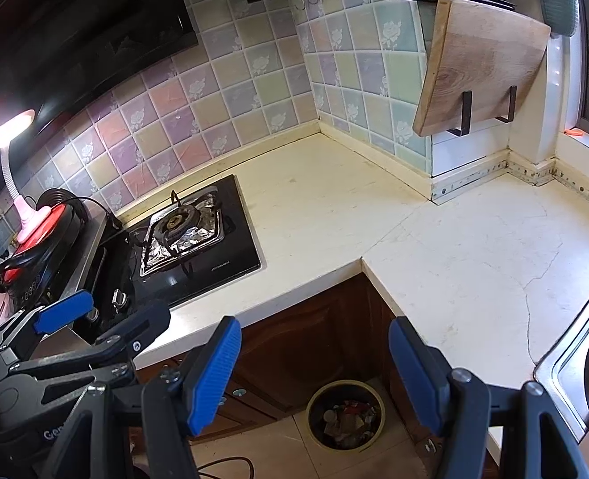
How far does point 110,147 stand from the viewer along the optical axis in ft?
2.192

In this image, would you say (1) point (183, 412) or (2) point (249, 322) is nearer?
(1) point (183, 412)

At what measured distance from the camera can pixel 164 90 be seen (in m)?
0.633

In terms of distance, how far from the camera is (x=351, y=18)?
38.4 cm

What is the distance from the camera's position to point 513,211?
0.371 m

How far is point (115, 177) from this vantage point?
2.382 ft

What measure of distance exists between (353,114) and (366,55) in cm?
18.5

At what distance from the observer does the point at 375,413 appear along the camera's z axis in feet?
2.486

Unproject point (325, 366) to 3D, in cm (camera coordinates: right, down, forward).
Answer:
(7.7, 33.8, 66.8)

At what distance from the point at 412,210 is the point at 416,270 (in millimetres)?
137

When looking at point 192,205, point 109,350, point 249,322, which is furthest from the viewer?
point 192,205

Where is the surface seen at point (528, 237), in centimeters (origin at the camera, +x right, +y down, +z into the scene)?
(38.0, -0.6, 32.5)

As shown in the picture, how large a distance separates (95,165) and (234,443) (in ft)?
3.741

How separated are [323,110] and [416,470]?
1234 millimetres

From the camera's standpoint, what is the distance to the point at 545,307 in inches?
9.51

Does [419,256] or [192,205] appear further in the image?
[192,205]

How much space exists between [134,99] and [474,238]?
0.888m

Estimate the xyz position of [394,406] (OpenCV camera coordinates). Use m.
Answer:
(0.347, 0.595, 0.791)

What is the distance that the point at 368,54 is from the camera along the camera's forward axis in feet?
1.352

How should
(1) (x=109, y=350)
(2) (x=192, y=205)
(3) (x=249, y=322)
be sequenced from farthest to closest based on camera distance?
(2) (x=192, y=205) → (3) (x=249, y=322) → (1) (x=109, y=350)

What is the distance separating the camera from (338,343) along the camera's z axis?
0.601m

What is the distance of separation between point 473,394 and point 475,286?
31.5 cm

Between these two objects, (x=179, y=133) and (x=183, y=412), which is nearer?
(x=183, y=412)
